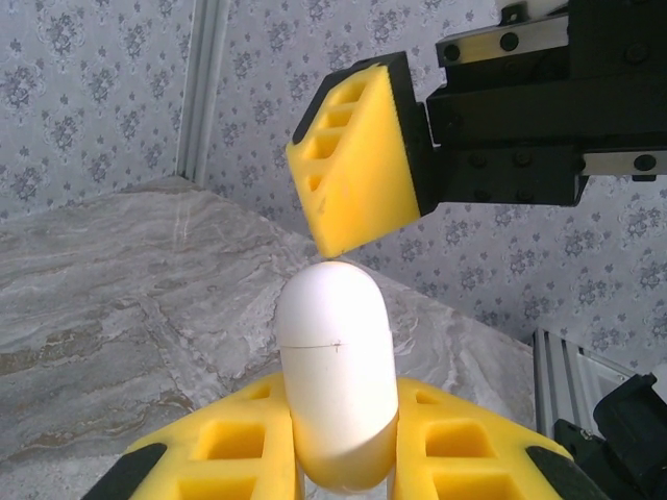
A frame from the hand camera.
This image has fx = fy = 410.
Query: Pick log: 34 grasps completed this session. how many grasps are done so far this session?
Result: 34 grasps
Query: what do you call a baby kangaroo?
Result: A joey
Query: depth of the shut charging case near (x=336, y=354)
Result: 0.068 m.
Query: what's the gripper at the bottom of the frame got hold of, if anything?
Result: It's holding a white, rounded capsule-shaped object between its two fingers.
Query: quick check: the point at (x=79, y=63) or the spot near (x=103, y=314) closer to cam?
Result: The spot near (x=103, y=314).
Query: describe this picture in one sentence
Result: Yellow gripper fingers hold a white rounded object while a second black and yellow gripper reaches in above it, with a grey marbled surface and floral wallpaper behind.
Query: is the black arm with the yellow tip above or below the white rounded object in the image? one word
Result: Above
